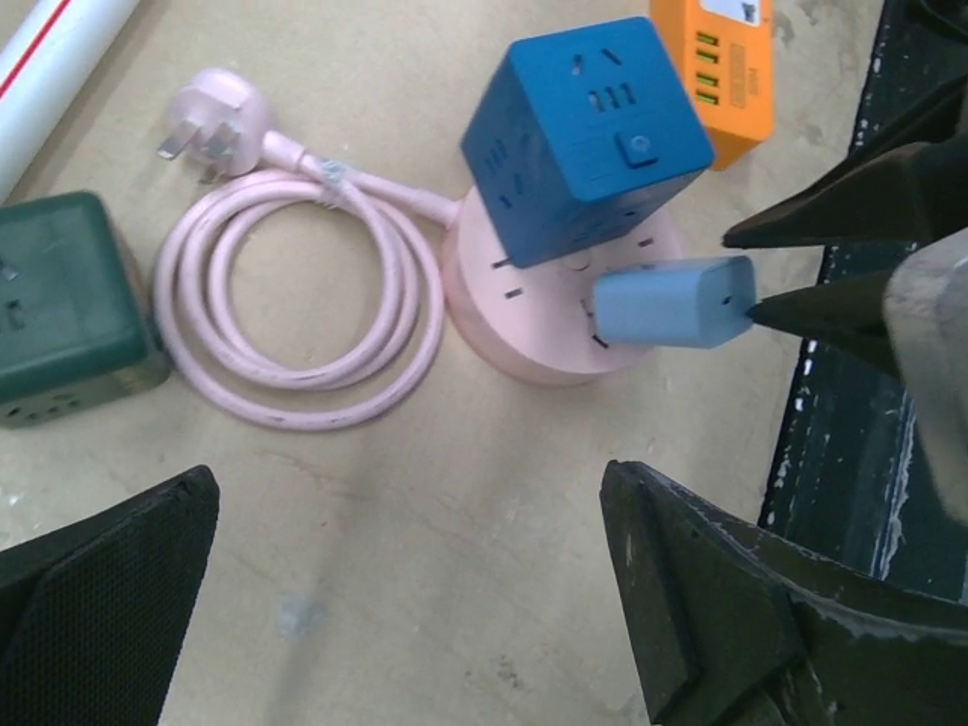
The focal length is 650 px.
1. To lose sight of the light blue plug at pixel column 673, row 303 as quickly as possible by panning, which way should the camera go, right or left?
left
2. From which side should air be blown at the light blue plug to move it away from the photo's middle, right or left?
left
